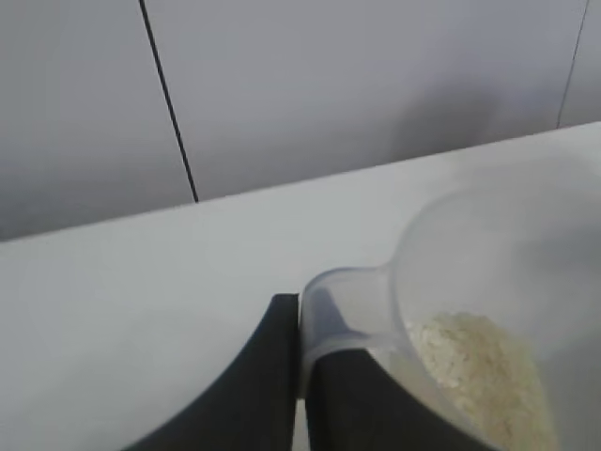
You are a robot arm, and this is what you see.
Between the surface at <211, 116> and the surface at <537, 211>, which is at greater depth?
the surface at <211, 116>
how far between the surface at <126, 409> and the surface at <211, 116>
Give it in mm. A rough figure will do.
270 millimetres
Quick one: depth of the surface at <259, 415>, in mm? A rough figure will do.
69 millimetres
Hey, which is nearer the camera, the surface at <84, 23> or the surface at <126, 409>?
the surface at <126, 409>
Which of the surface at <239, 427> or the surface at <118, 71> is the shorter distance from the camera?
the surface at <239, 427>
